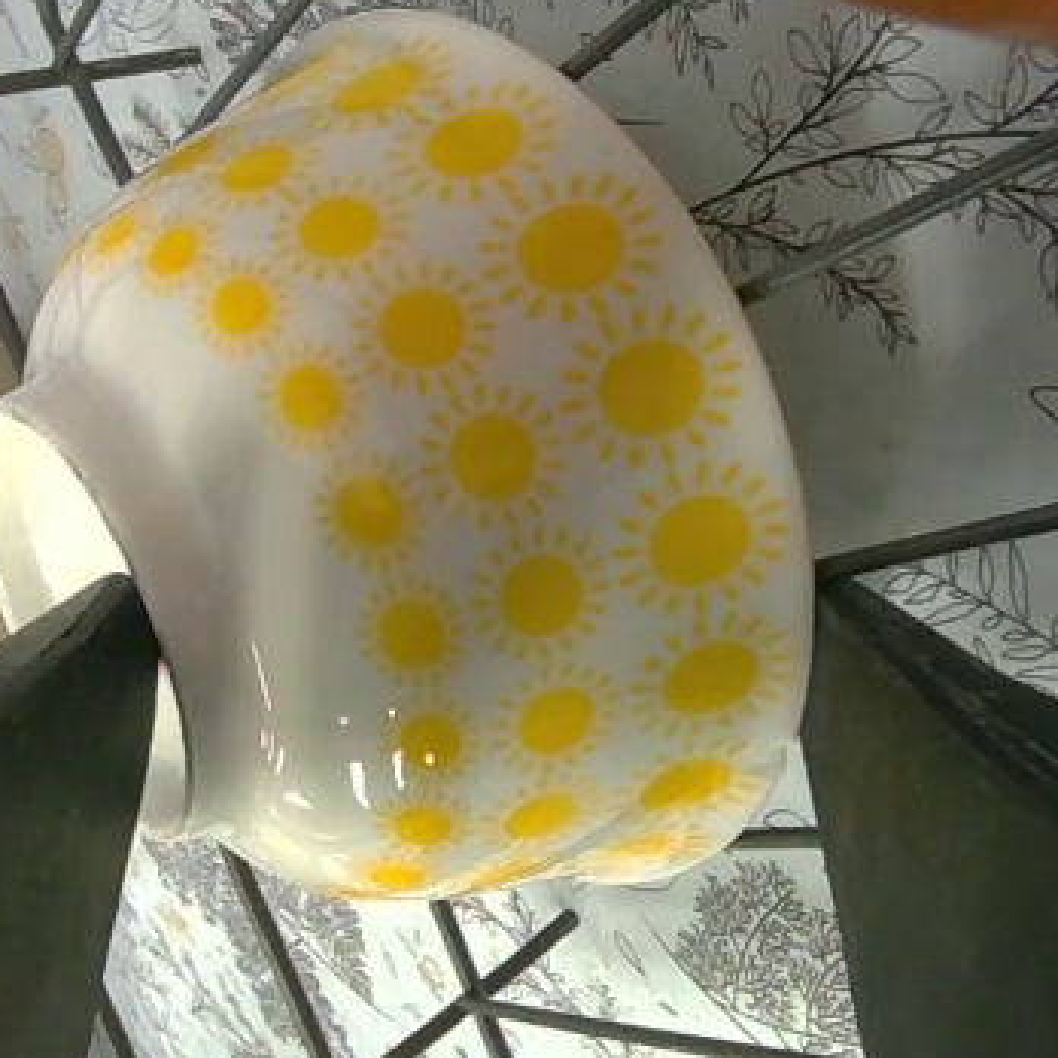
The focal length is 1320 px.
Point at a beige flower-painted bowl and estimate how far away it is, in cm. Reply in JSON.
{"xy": [390, 411], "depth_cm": 12.4}
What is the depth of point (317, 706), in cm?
12.4
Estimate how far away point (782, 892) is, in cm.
19.5
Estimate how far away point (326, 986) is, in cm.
34.4
